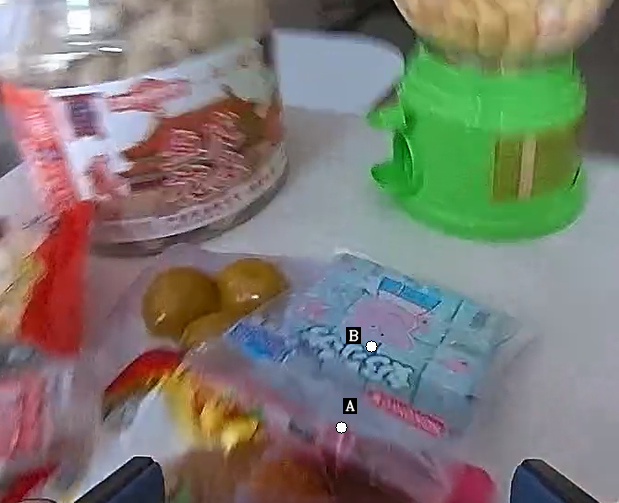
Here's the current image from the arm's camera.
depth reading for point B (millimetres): 199
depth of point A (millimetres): 177
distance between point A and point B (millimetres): 31
